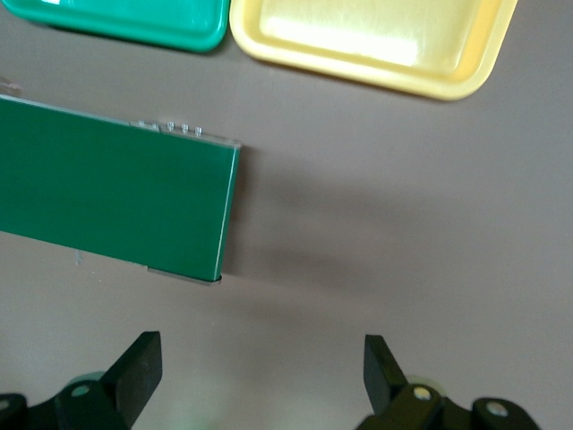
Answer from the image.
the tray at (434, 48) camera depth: 35.7 centimetres
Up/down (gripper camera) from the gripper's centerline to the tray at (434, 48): Up
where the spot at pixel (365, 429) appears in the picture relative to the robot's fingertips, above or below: Below
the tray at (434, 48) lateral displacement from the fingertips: Right: 16.5 centimetres
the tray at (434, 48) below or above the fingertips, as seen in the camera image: Above
